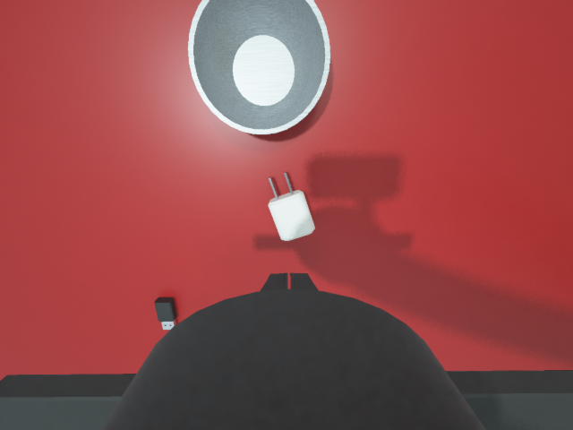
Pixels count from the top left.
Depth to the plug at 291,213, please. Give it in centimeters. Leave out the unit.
18.2
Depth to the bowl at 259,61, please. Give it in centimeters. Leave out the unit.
16.3
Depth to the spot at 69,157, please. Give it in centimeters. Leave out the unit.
18.7
